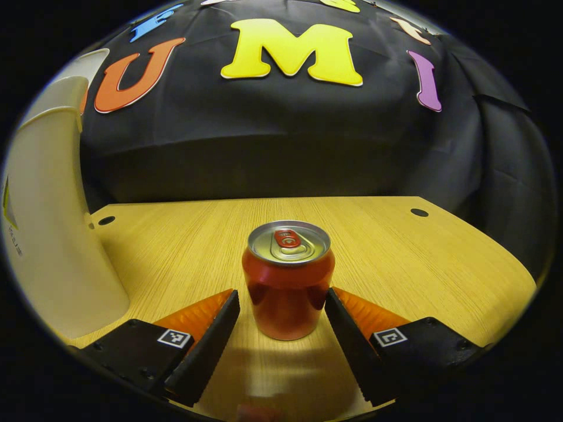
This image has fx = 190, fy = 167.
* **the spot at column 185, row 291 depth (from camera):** 0.193m
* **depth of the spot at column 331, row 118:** 0.386m
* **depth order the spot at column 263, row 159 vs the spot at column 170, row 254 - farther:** the spot at column 263, row 159
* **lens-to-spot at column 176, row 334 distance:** 0.064m
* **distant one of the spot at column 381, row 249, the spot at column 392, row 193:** the spot at column 392, row 193
